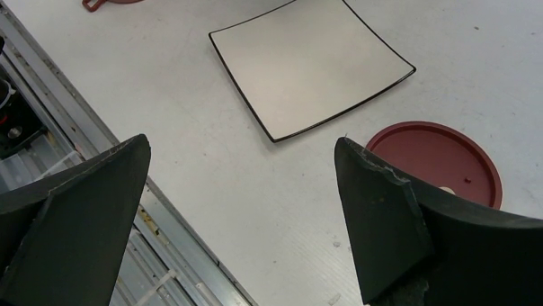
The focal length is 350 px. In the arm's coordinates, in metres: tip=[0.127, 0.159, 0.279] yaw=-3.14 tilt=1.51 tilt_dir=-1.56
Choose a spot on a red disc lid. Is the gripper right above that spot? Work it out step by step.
Red disc lid: pixel (436, 154)
Spot straight below the gripper: (279, 271)
Offset right in the image ≈ 0.188 m
Offset up in the image ≈ 0.122 m
Image right, in the arm's axes = (cos(yaw), sin(yaw)) = (cos(-3.14), sin(-3.14)) = (-1.000, -0.002)
Image up, in the arm's axes = (-sin(yaw), cos(yaw)) = (0.002, -1.000)
Move = offset right * image right + offset up * image up = 0.188 * (-1.000, -0.002) + 0.122 * (0.002, -1.000) = (-0.188, -0.122) m
New position = tip + move = (0.127, 0.159) + (-0.188, -0.122) = (-0.061, 0.037) m
Length of the move = sqrt((-0.188)^2 + (-0.122)^2) = 0.224 m
Lined up (within 0.02 m)? 0.224 >= 0.02, so no
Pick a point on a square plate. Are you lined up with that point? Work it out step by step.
Square plate: pixel (304, 62)
Spot straight below the gripper: (279, 271)
Offset right in the image ≈ 0.045 m
Offset up in the image ≈ 0.272 m
Image right, in the arm's axes = (cos(yaw), sin(yaw)) = (cos(-3.14), sin(-3.14)) = (-1.000, -0.002)
Image up, in the arm's axes = (-sin(yaw), cos(yaw)) = (0.002, -1.000)
Move = offset right * image right + offset up * image up = 0.045 * (-1.000, -0.002) + 0.272 * (0.002, -1.000) = (-0.044, -0.272) m
New position = tip + move = (0.127, 0.159) + (-0.044, -0.272) = (0.083, -0.113) m
Length of the move = sqrt((-0.044)^2 + (-0.272)^2) = 0.276 m
Lined up (within 0.02 m)? 0.276 >= 0.02, so no
